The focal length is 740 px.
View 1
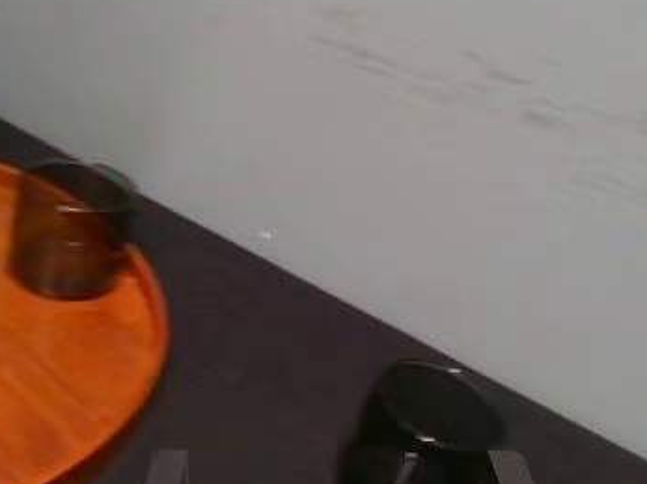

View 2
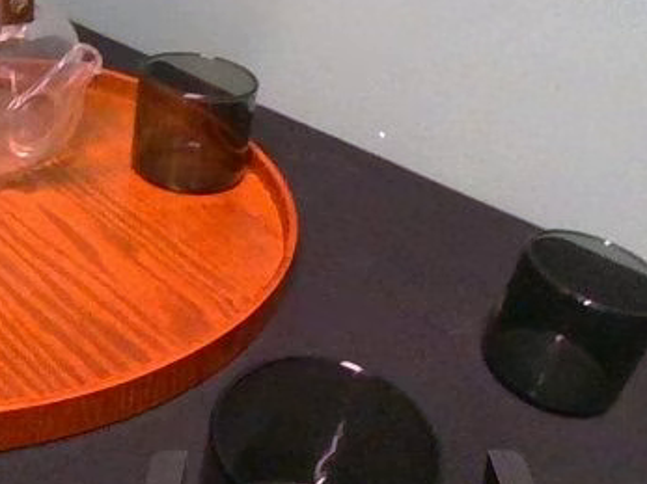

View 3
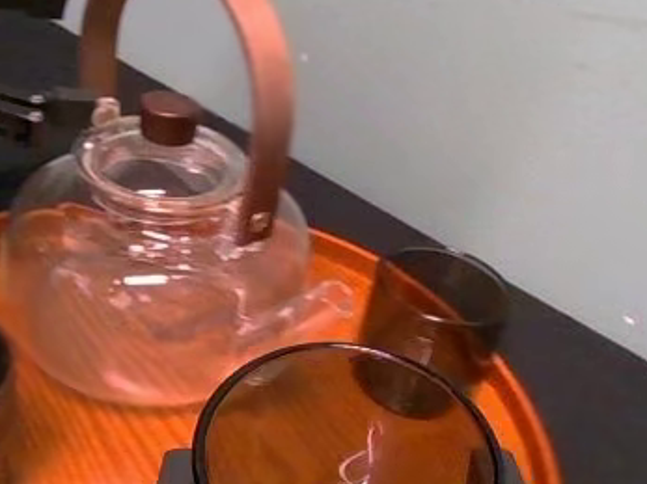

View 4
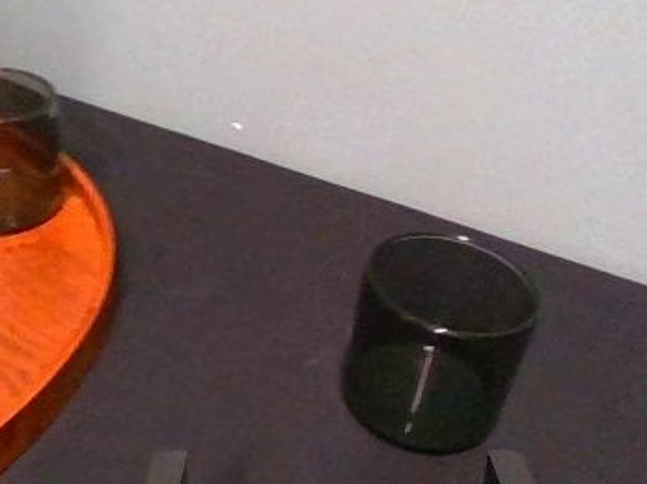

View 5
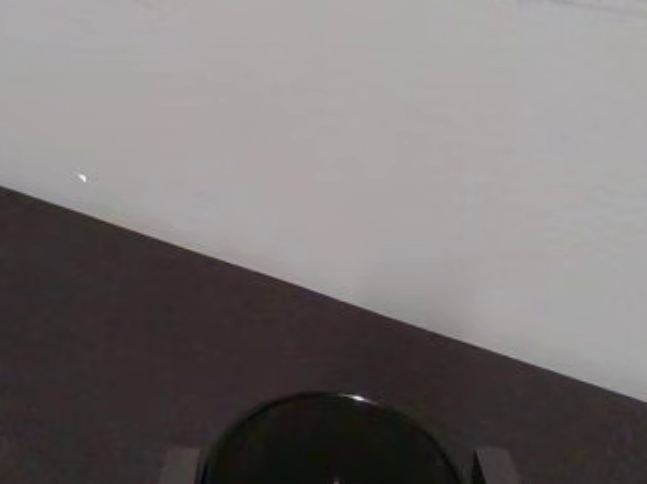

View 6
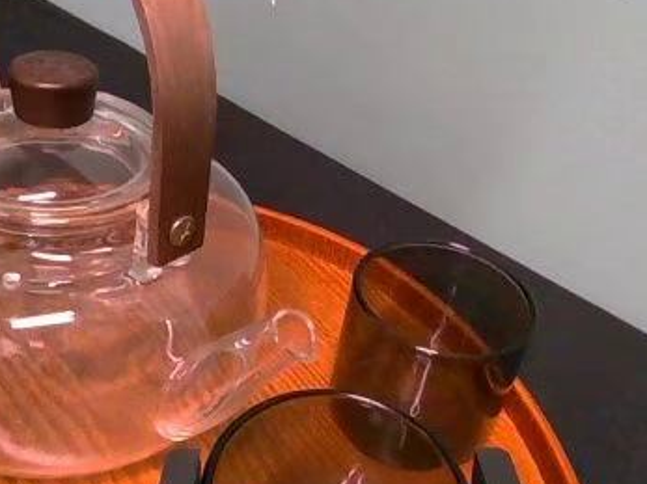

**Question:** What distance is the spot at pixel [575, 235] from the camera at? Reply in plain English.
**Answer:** The distance between the lens and the spot at pixel [575, 235] is 15.5 inches.

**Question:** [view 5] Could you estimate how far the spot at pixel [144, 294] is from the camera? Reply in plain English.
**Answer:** Relative to the camera, the spot at pixel [144, 294] sits at a depth of 12.7 inches.

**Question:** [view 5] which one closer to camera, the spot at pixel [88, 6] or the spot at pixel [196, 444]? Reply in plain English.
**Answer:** The spot at pixel [88, 6] and the spot at pixel [196, 444] differ in depth, and the closer of them is the spot at pixel [196, 444].

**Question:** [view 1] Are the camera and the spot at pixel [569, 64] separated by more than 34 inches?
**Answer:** no

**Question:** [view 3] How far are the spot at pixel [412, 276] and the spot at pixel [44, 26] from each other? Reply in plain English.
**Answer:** The spot at pixel [412, 276] and the spot at pixel [44, 26] sit about 23.0 inches from each other.

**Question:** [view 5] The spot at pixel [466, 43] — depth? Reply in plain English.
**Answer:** The spot at pixel [466, 43] lies at roughly 10.7 inches from the camera.

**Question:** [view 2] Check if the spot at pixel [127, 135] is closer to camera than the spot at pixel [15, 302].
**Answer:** no

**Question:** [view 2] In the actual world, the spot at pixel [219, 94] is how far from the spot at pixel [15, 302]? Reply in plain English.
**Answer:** The spot at pixel [219, 94] and the spot at pixel [15, 302] are 6.2 inches apart.

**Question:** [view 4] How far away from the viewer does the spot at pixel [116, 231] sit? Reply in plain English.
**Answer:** The distance between the lens and the spot at pixel [116, 231] is 14.8 inches.

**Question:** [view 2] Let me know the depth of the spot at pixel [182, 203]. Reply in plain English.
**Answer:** Along the camera's viewing axis, the spot at pixel [182, 203] is 15.8 inches out.

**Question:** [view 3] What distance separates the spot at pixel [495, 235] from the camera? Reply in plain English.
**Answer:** The spot at pixel [495, 235] appears at a camera distance of 19.9 inches.

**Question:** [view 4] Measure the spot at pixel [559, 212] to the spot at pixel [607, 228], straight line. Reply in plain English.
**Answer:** In the real scene, the spot at pixel [559, 212] and the spot at pixel [607, 228] are separated by 1.0 inches, point to point.

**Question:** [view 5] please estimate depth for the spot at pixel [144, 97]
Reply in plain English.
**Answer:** From the lens, the spot at pixel [144, 97] is about 12.9 inches away.

